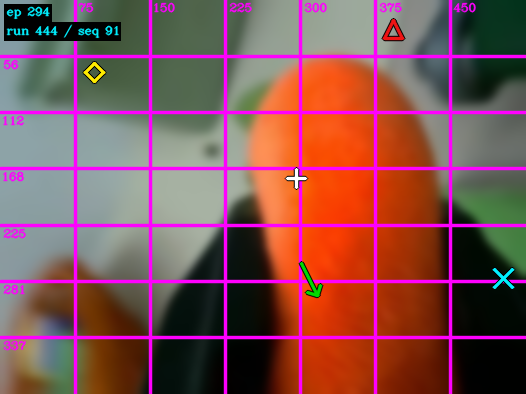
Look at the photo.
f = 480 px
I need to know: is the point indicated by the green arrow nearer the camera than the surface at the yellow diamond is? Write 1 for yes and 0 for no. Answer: 1
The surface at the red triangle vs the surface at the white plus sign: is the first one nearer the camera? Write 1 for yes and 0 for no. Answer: 0
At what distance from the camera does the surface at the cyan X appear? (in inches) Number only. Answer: 2.6
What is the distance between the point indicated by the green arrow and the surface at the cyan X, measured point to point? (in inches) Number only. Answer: 1.1
